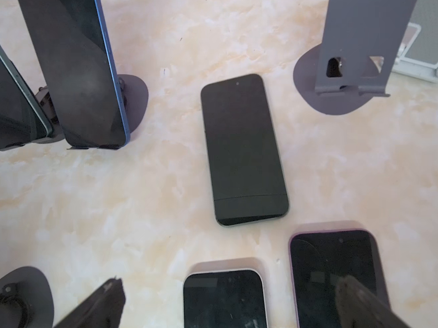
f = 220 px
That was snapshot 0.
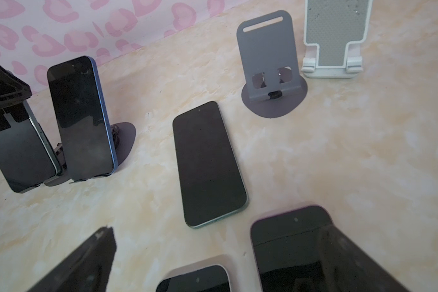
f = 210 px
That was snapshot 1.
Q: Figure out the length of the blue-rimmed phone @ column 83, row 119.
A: 0.145 meters.
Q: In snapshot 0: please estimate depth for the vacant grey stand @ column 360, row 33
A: 0.171 meters.
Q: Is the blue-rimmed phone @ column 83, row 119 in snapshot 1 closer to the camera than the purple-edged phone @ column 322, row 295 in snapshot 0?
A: No.
